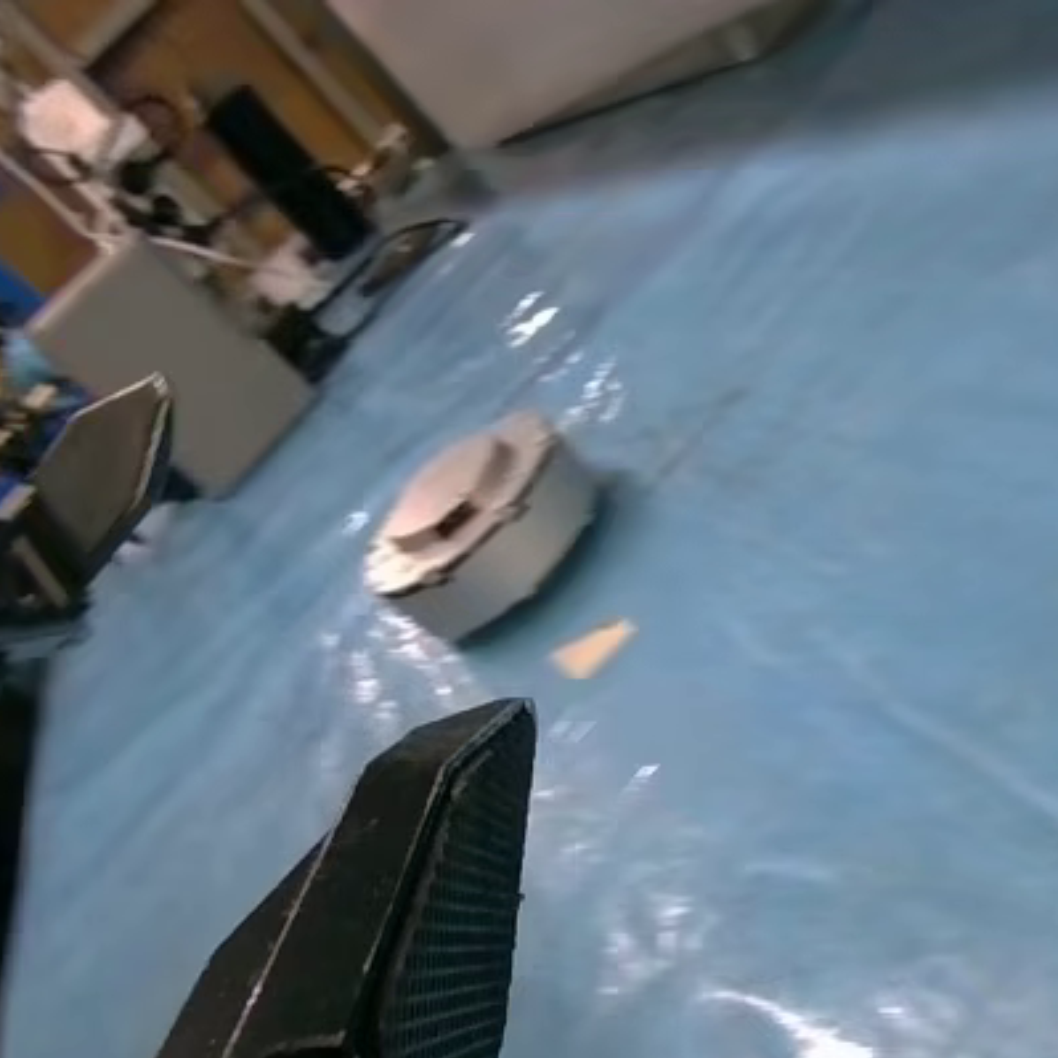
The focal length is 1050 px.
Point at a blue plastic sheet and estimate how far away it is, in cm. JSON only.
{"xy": [969, 507], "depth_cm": 25.5}
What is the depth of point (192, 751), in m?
0.490
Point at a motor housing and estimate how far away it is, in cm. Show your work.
Pixel: (483, 531)
Edge pixels: (407, 613), (559, 436)
Apparent size = √((559 - 407)² + (613 - 436)²) = 233 px
Physical size ≈ 7.8 cm
Distance = focal length · physical size / apparent size = 1050 · 7.8 / 233 = 35.2 cm
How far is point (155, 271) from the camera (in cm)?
79.8
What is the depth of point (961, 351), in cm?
30.1
